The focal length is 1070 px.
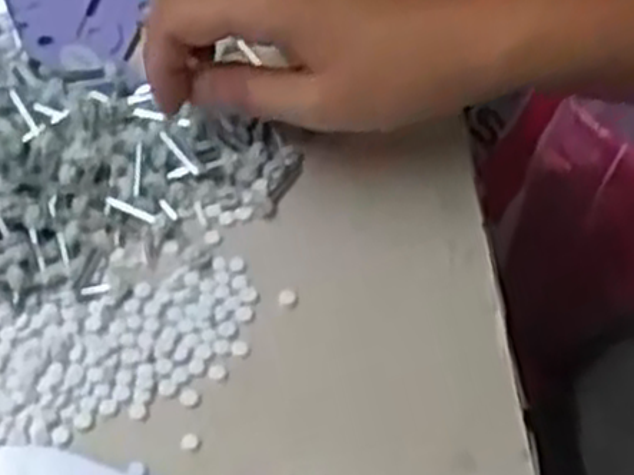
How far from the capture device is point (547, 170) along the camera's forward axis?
0.70 m

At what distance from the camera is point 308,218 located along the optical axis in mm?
488

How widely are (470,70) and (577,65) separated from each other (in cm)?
4.9

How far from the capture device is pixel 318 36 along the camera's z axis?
1.433 feet

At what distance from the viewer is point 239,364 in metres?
0.44

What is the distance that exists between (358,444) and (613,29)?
0.20 meters

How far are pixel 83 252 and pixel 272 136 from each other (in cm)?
10.4

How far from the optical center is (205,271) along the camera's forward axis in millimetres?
467

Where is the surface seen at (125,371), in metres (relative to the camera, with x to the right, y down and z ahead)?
(-0.079, 0.055, 0.438)

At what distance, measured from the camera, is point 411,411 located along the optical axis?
0.43 meters

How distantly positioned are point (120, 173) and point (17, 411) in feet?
0.39

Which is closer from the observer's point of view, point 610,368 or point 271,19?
point 271,19

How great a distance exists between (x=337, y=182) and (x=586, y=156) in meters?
0.22

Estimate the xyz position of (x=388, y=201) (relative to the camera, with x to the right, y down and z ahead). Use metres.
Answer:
(0.033, -0.016, 0.493)

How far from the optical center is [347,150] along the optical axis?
50.5 centimetres

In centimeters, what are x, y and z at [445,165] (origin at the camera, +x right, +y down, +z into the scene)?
(6.0, -3.3, 49.9)

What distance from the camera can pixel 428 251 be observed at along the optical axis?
0.47m

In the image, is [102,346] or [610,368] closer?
[102,346]

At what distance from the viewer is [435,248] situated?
47.5 cm
